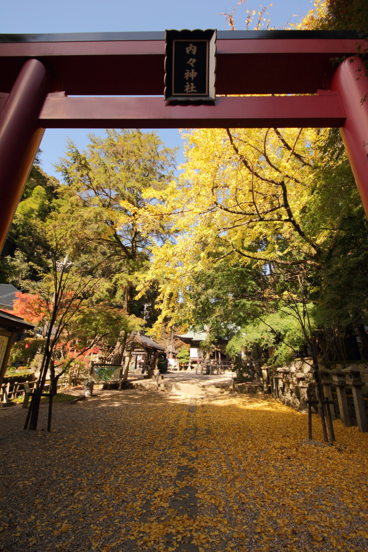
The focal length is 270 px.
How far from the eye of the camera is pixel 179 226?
727 centimetres

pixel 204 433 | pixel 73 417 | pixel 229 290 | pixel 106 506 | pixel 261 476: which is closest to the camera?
pixel 106 506

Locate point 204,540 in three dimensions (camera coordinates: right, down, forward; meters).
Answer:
(0.18, 2.29, 2.31)

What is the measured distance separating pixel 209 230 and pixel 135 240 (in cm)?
793

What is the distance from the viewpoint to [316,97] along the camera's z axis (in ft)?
9.39

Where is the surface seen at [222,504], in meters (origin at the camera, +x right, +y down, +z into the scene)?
(0.42, 2.50, 2.90)

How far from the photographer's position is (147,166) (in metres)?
14.4

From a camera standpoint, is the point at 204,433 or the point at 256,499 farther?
the point at 204,433

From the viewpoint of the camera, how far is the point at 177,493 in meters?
3.18

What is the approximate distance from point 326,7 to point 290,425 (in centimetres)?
860

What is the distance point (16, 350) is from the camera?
10.5m

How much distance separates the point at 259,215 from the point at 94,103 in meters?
4.24

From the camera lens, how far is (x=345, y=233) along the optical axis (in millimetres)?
5137

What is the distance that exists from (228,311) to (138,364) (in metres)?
17.9

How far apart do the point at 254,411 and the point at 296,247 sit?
5.19 meters

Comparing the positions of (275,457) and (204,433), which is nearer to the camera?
(275,457)

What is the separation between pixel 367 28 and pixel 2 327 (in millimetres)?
7927

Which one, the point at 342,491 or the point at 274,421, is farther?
the point at 274,421

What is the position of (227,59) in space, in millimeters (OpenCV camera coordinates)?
(488, -2421, 2979)

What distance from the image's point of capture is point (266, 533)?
94.5 inches

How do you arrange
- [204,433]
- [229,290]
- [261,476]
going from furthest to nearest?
1. [229,290]
2. [204,433]
3. [261,476]

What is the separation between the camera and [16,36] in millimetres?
2975

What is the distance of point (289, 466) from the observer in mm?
3967
